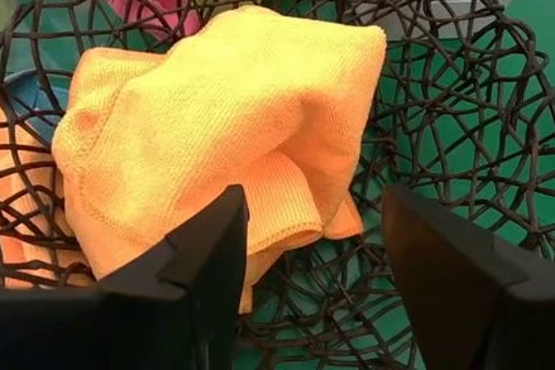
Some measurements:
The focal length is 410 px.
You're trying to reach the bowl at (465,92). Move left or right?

right

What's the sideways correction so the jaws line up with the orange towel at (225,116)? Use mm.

Looks like 32 millimeters to the left.

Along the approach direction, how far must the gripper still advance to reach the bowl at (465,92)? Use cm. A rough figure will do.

18 centimeters more.

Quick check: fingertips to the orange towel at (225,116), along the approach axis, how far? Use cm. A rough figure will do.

8 centimeters along the approach axis.

